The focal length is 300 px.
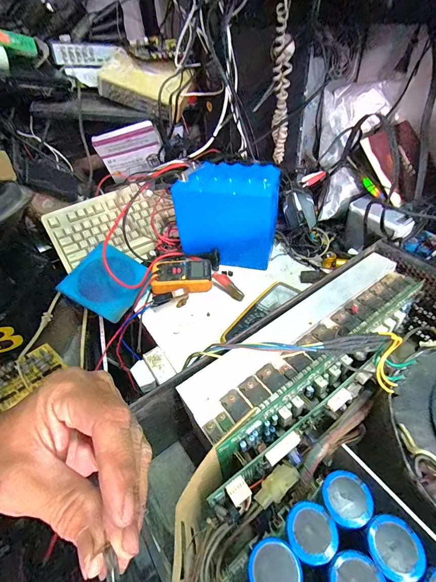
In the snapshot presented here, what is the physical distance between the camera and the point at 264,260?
0.585m

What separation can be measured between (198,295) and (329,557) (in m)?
0.410

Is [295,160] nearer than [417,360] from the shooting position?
No

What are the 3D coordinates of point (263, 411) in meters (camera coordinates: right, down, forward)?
(0.042, 0.111, 0.272)

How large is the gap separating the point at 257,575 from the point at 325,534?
5.2 cm

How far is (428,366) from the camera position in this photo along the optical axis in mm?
288

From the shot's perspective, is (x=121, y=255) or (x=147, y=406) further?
(x=121, y=255)

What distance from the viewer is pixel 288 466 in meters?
0.273

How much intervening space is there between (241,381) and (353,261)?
0.224 meters

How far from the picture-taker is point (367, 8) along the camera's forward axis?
0.514 metres

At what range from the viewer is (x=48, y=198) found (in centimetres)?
70.1

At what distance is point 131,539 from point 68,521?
0.036 meters

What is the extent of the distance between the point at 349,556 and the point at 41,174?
0.776m

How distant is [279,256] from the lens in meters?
0.623

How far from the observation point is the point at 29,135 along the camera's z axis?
67.7 centimetres

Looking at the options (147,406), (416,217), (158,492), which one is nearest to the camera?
(147,406)

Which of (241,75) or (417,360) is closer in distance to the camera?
(417,360)

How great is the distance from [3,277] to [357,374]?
590 millimetres

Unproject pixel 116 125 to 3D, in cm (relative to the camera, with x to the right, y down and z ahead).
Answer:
(-24.0, -39.3, 70.0)

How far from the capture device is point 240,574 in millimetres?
269

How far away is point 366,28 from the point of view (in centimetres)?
54.1

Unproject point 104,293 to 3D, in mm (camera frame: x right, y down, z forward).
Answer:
(-214, 4, 560)

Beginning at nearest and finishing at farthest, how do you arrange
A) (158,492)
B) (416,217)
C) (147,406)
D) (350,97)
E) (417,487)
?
(417,487) < (147,406) < (158,492) < (416,217) < (350,97)
